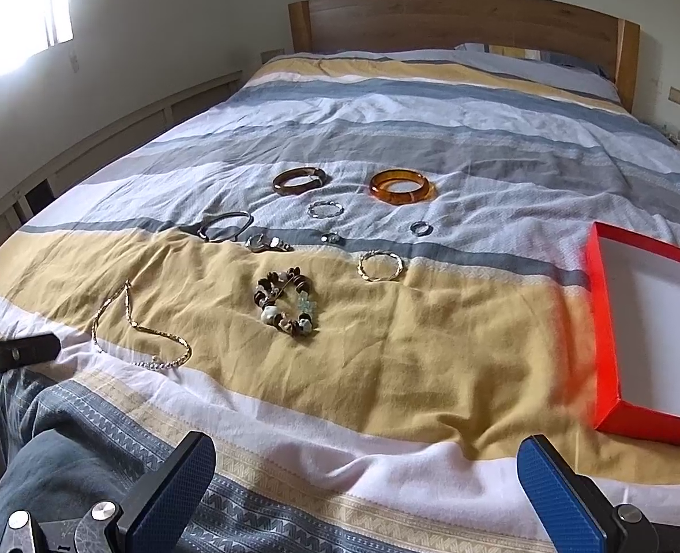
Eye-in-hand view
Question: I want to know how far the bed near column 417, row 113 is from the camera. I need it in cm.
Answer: 74.5

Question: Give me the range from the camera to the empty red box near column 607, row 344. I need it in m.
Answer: 0.188

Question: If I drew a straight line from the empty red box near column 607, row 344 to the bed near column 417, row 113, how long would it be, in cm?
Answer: 69.7

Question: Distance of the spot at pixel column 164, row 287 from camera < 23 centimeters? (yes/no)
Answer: No

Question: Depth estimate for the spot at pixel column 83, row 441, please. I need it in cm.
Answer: 18.3

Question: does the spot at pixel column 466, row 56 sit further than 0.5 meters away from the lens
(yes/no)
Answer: Yes

